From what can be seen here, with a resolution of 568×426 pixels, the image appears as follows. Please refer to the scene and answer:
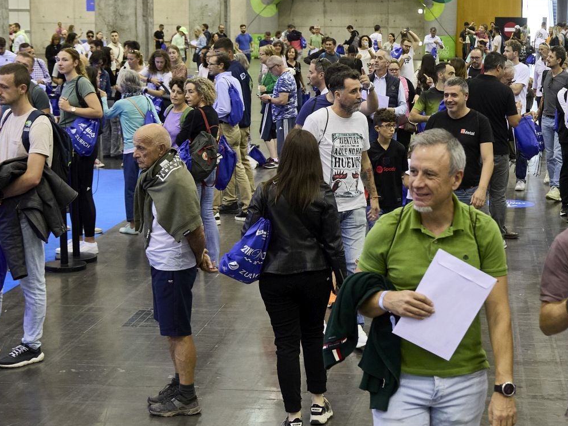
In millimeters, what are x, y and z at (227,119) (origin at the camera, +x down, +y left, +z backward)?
(-978, 582, -10623)

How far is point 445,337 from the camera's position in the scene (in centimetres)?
327

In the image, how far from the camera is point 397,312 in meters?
3.24

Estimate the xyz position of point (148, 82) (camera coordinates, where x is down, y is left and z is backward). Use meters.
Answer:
(-1.79, 1.84, -14.01)

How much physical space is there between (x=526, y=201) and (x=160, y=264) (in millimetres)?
7907

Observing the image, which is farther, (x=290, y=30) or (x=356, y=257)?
(x=290, y=30)

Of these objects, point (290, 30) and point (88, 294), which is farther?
point (290, 30)

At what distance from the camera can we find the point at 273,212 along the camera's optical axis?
16.7 feet

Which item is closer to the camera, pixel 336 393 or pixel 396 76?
pixel 336 393

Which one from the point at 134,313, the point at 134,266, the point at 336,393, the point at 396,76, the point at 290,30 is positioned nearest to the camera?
the point at 336,393

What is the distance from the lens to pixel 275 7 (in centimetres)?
3223

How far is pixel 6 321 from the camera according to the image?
25.4 ft

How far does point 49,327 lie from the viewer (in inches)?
293

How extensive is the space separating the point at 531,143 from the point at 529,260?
1.86 metres

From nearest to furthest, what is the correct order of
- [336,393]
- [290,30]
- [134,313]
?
[336,393]
[134,313]
[290,30]

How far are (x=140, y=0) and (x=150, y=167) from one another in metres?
17.9

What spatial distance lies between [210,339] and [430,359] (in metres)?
3.95

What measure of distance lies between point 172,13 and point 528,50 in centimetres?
1410

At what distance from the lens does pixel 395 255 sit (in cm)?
341

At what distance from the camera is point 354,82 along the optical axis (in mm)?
6302

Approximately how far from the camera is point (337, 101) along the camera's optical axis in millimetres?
6445

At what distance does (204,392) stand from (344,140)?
179 cm

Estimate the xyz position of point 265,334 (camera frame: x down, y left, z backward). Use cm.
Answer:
(86, 13, -723)
